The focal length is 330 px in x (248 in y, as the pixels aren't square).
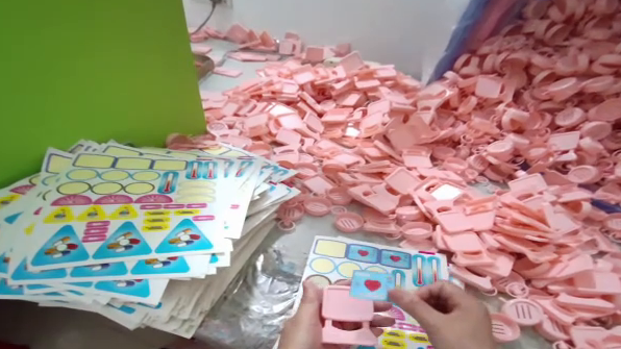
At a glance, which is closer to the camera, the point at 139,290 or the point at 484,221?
the point at 139,290

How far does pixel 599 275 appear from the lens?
0.448 m

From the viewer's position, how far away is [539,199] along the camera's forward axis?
0.627 meters

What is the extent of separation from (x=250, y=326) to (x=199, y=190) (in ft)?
0.810

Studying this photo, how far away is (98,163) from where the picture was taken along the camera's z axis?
499 millimetres

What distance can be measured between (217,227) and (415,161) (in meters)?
0.482

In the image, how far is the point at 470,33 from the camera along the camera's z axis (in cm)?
83.7

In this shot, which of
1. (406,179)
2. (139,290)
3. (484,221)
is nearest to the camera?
(139,290)

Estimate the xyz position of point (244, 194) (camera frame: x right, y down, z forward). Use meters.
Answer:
(-0.091, 0.037, 0.460)

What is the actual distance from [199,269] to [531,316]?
440mm

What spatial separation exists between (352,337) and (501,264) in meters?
0.301

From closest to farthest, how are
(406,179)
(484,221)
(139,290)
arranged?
(139,290) → (484,221) → (406,179)

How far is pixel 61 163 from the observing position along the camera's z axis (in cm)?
48.0

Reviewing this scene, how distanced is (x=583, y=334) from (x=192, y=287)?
50.2 cm

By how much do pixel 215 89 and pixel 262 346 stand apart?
2.936ft

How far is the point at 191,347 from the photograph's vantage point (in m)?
0.513

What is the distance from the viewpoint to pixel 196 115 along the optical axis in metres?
0.716

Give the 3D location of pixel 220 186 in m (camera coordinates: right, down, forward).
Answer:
(-0.126, 0.023, 0.476)

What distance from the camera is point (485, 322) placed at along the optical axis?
0.857 feet

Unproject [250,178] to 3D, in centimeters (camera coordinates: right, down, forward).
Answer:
(-9.0, 1.0, 51.1)

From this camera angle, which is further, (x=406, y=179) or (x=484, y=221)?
(x=406, y=179)

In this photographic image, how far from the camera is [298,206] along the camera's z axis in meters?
0.568
